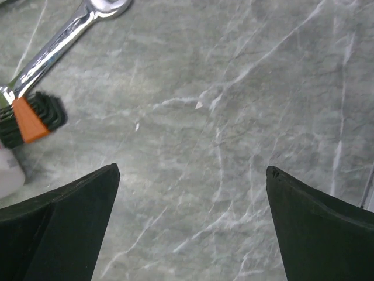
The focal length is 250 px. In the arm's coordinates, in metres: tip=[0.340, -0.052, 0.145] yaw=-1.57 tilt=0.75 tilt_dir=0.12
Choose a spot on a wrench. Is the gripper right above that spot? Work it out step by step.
Wrench: pixel (59, 47)
Spot straight below the gripper: (208, 140)
Gap right in the image ≈ -0.168 m
Gap up in the image ≈ 0.103 m
Image right, in the arm's axes = (cos(yaw), sin(yaw)) = (cos(-1.57), sin(-1.57)) = (0.001, -1.000)
Image up, in the arm's axes = (-sin(yaw), cos(yaw)) = (1.000, 0.001)
Move = gap right × image right + gap up × image up = -0.168 × (0.001, -1.000) + 0.103 × (1.000, 0.001) = (0.103, 0.168) m
New position = tip + move = (0.340, -0.052) + (0.103, 0.168) = (0.443, 0.116) m
Distance to move = √(0.103² + 0.168²) = 0.197 m
Lined up (within 0.02 m)? 0.197 ≥ 0.02, so no
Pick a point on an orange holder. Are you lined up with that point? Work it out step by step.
Orange holder: pixel (26, 120)
Spot straight below the gripper: (208, 140)
Gap right in the image ≈ -0.208 m
Gap up in the image ≈ 0.023 m
Image right, in the arm's axes = (cos(yaw), sin(yaw)) = (cos(-1.57), sin(-1.57)) = (0.001, -1.000)
Image up, in the arm's axes = (-sin(yaw), cos(yaw)) = (1.000, 0.001)
Move = gap right × image right + gap up × image up = -0.208 × (0.001, -1.000) + 0.023 × (1.000, 0.001) = (0.023, 0.208) m
New position = tip + move = (0.340, -0.052) + (0.023, 0.208) = (0.363, 0.156) m
Distance to move = √(0.023² + 0.208²) = 0.209 m
Lined up (within 0.02 m)? 0.209 ≥ 0.02, so no
